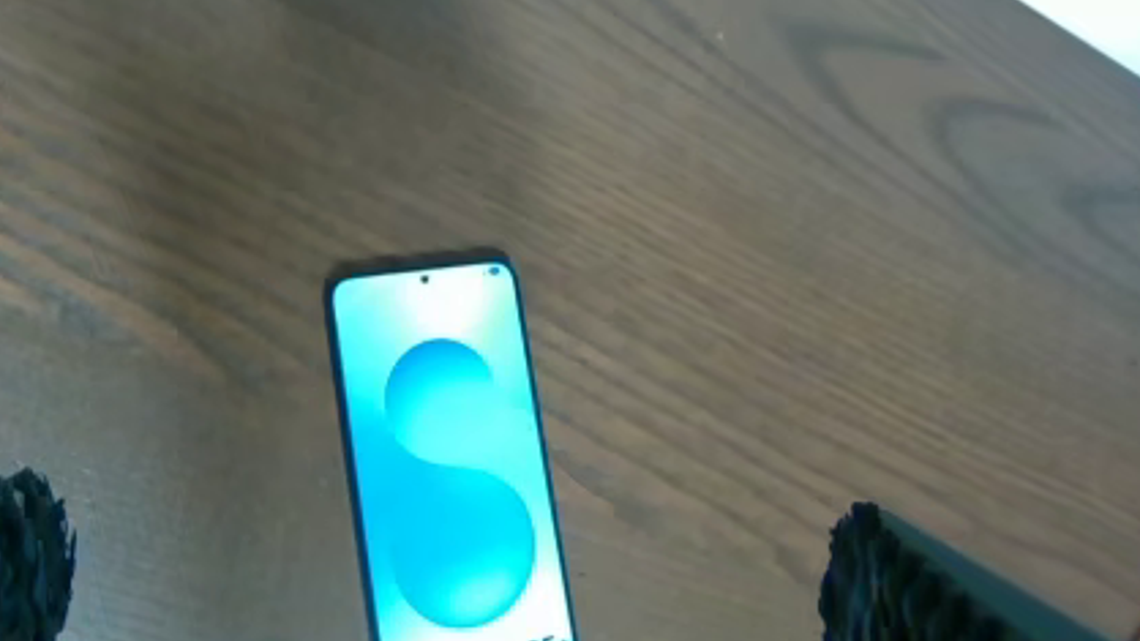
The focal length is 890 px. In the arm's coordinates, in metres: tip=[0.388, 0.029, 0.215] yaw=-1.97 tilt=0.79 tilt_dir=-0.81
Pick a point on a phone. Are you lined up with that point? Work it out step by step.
Phone: pixel (429, 345)
Where the gripper would land if lowered straight down: (192, 497)
Error right in the image: about 0.079 m
Error up in the image: about 0.055 m
Image right, in the arm's axes = (cos(yaw), sin(yaw)) = (cos(-1.97), sin(-1.97)) = (-0.389, -0.921)
Image up, in the arm's axes = (-sin(yaw), cos(yaw)) = (0.921, -0.389)
Move = error right * image right + error up * image up = 0.079 * (-0.389, -0.921) + 0.055 * (0.921, -0.389) = (0.020, -0.094) m
Target = tip + move = (0.388, 0.029) + (0.020, -0.094) = (0.408, -0.065) m
Distance to move = sqrt(0.020^2 + (-0.094)^2) = 0.096 m
Lined up (within 0.02 m)? 0.096 >= 0.02, so no
